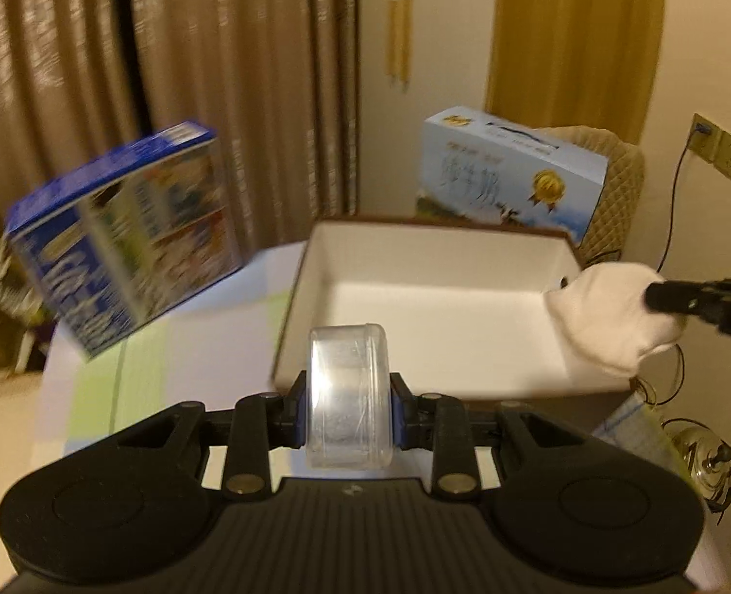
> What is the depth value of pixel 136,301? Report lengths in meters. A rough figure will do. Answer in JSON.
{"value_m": 0.42}
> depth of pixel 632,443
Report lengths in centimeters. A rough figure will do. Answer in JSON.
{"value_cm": 34}
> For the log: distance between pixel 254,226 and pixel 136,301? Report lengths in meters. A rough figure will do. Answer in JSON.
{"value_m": 1.15}
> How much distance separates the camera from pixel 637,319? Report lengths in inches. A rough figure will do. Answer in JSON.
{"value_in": 8}
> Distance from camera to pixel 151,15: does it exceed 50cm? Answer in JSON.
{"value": true}
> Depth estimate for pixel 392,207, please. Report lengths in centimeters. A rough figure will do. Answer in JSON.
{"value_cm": 117}
